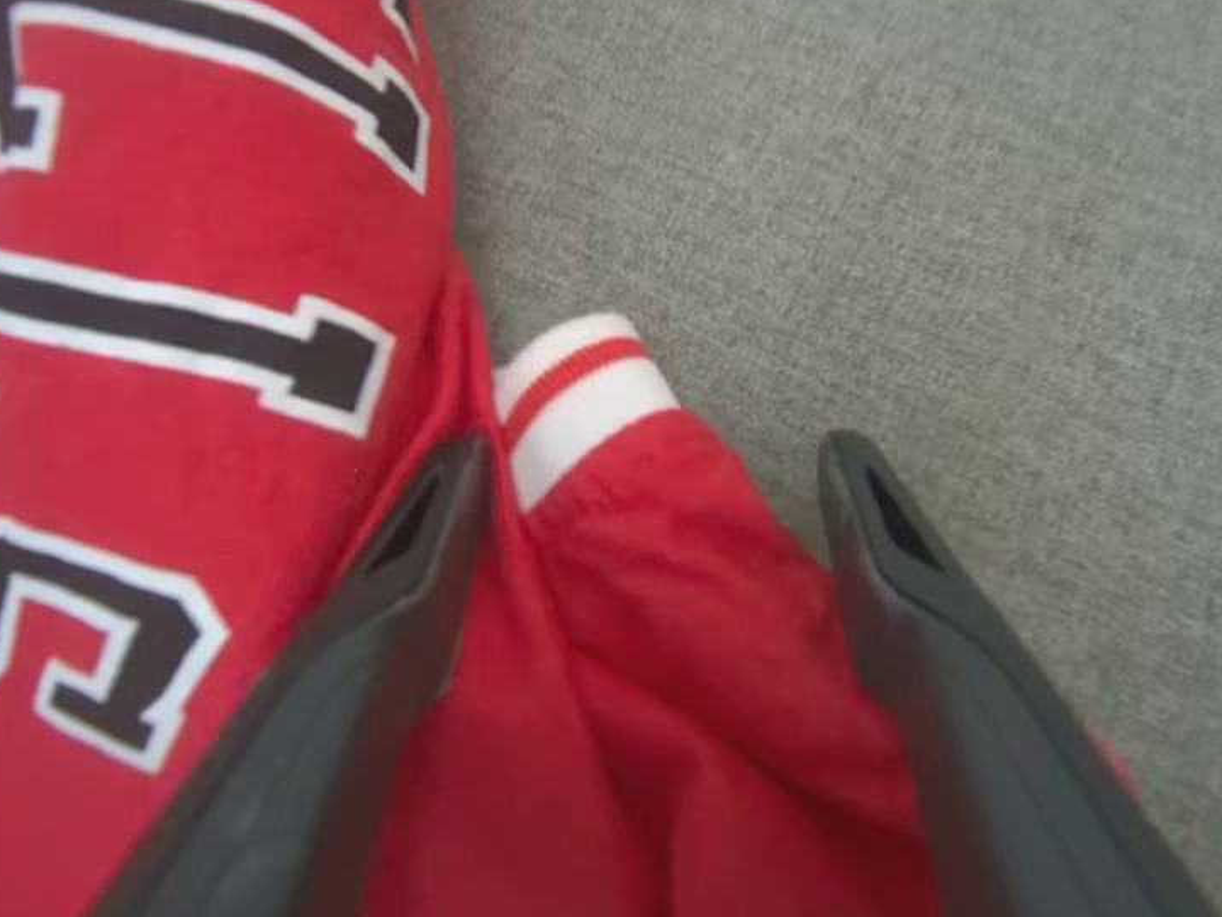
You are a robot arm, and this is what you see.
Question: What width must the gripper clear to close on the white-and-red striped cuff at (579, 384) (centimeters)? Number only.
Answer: 1.9

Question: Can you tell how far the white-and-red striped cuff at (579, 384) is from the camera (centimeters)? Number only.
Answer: 9.5

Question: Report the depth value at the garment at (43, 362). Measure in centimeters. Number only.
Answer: 7.8

